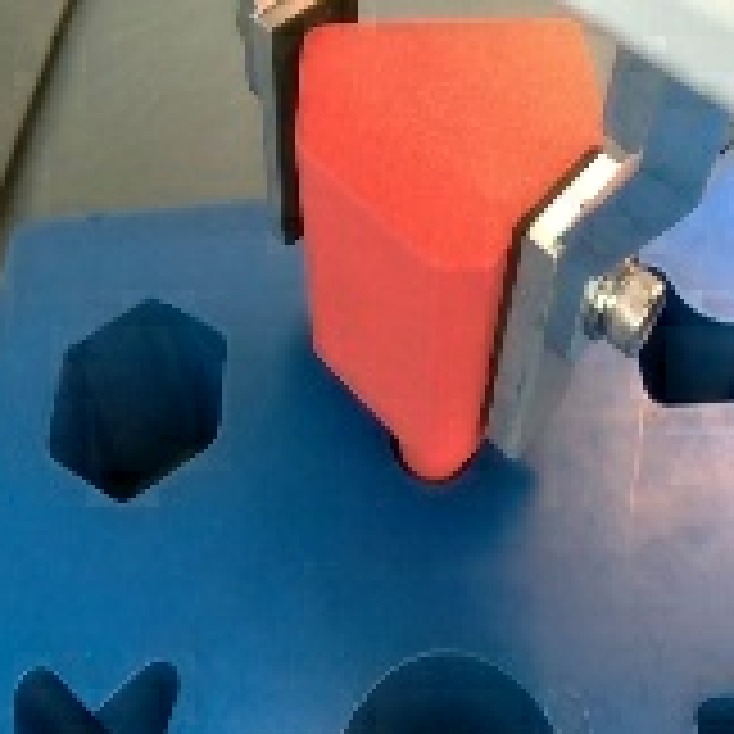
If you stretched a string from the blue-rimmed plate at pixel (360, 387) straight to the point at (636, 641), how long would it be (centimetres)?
I can't find the blue-rimmed plate in this picture.
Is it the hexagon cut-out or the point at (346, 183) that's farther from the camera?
My answer is the hexagon cut-out.
